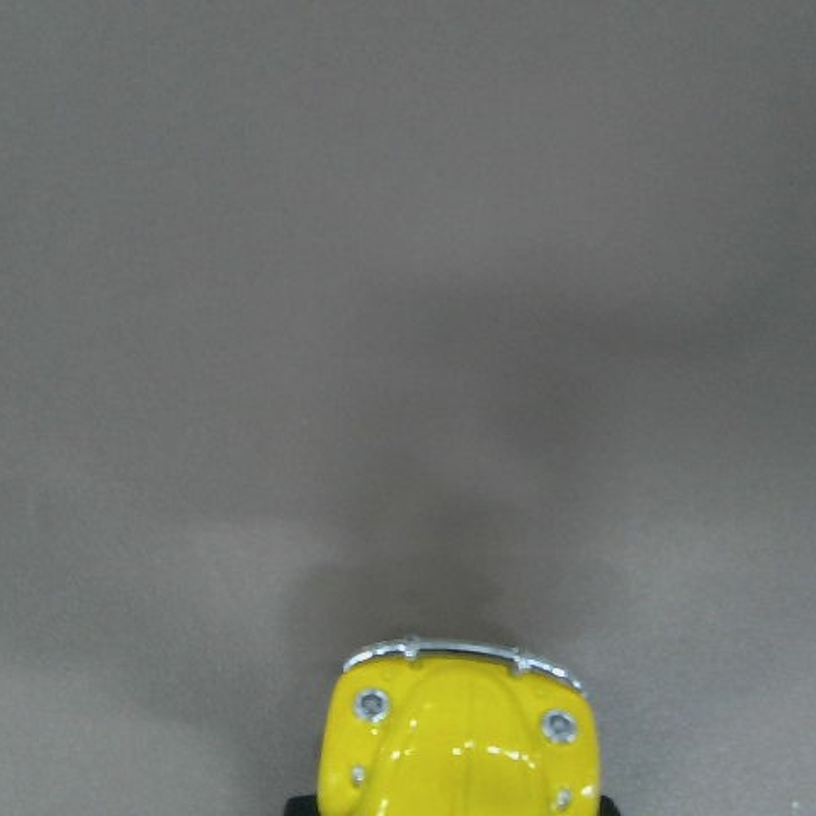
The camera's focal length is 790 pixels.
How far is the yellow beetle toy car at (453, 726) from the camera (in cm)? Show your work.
Physical size ≈ 4.4 cm
Endpoints: (327, 726), (594, 726)
Size in pixels = 594 - 327 = 267 px
Depth = focal length · physical size / size in pixels = 790 · 4.4 / 267 = 13.0 cm
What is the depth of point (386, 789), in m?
0.124
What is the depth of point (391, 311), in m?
0.148
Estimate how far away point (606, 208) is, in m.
0.149
